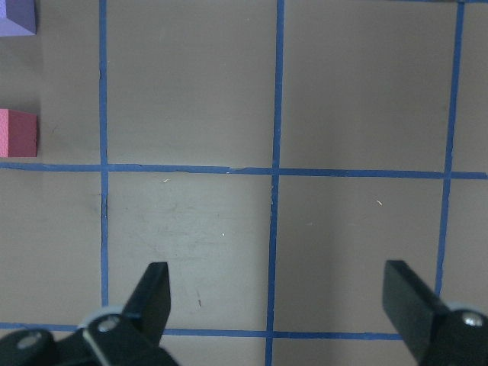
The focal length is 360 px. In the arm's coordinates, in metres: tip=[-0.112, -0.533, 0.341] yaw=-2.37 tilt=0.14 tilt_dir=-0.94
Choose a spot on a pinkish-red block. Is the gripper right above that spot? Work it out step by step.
Pinkish-red block: pixel (17, 125)
Going straight down, the gripper lands at: (260, 192)
Offset right in the image ≈ -0.312 m
Offset up in the image ≈ 0.097 m
Image right, in the arm's axes = (cos(yaw), sin(yaw)) = (cos(-2.37), sin(-2.37)) = (-0.717, -0.697)
Image up, in the arm's axes = (-sin(yaw), cos(yaw)) = (0.697, -0.717)
Move = offset right · image right + offset up · image up = -0.312 · (-0.717, -0.697) + 0.097 · (0.697, -0.717) = (0.291, 0.148) m
New position = tip + move = (-0.112, -0.533) + (0.291, 0.148) = (0.179, -0.385) m
Distance to move = √(0.291² + 0.148²) = 0.326 m
Lined up (within 0.02 m)? 0.326 ≥ 0.02, so no
